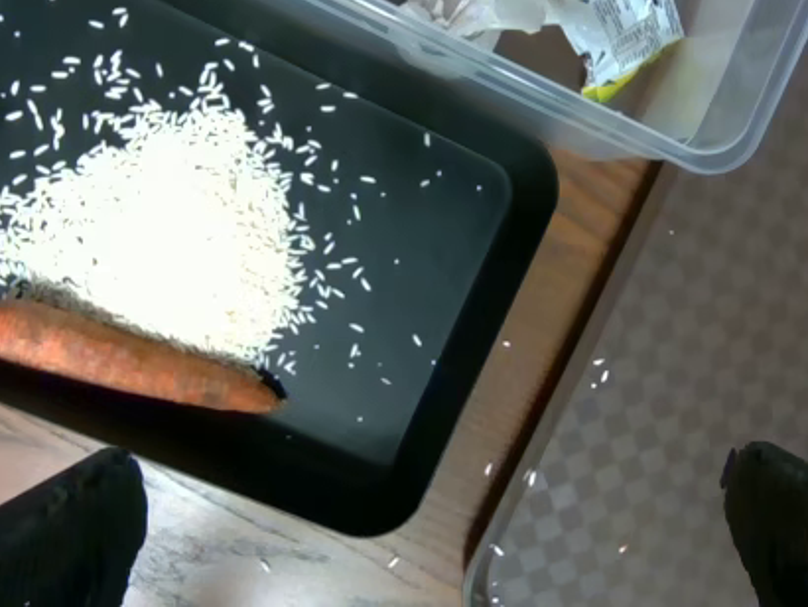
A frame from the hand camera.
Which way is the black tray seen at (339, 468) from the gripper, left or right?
Left.
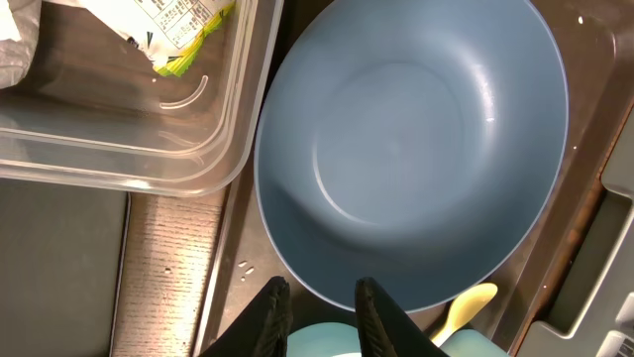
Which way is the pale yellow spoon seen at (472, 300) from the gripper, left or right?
Right.
